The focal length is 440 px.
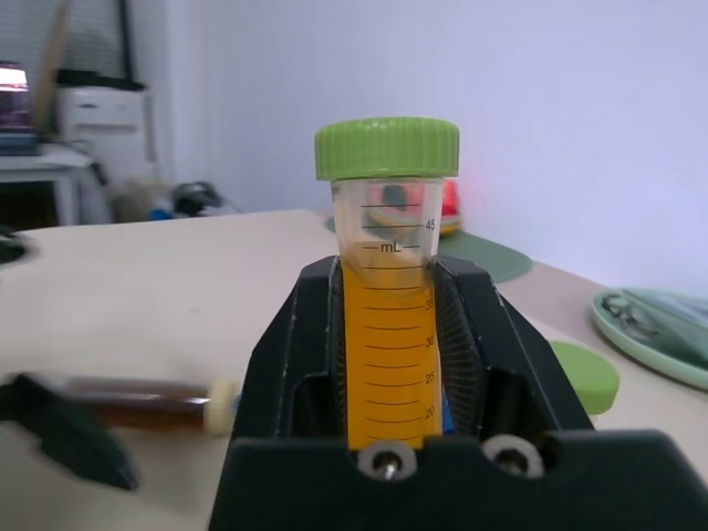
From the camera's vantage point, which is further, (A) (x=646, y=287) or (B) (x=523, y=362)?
(A) (x=646, y=287)

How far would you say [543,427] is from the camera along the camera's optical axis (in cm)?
6.6

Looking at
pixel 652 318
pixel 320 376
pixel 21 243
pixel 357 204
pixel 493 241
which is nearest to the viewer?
pixel 320 376

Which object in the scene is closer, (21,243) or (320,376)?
(320,376)

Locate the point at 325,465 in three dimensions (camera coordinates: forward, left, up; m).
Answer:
(0.055, 0.003, -0.025)

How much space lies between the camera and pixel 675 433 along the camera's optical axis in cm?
31.3

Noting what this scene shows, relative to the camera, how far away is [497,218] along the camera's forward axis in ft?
2.260

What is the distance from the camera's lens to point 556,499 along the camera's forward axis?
0.049 meters

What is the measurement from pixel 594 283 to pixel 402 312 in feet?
1.875

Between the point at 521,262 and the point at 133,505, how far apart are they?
55.9 centimetres

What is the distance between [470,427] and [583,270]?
604mm

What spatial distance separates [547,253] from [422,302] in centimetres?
59.8

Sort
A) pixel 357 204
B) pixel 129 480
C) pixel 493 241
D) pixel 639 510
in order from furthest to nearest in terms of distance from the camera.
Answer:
pixel 493 241 > pixel 129 480 > pixel 357 204 > pixel 639 510

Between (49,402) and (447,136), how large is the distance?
0.658 feet

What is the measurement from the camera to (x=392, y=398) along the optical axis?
0.106 m

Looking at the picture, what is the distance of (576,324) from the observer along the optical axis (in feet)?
1.533

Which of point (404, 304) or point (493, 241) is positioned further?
point (493, 241)

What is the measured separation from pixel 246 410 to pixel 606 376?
126 millimetres

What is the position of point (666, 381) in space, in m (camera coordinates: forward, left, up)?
(0.378, -0.277, -0.101)

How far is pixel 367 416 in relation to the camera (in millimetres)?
108

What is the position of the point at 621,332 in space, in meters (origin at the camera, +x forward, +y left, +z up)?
(0.412, -0.259, -0.064)

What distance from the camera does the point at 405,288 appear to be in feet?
0.328

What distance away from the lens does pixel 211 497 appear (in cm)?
22.7
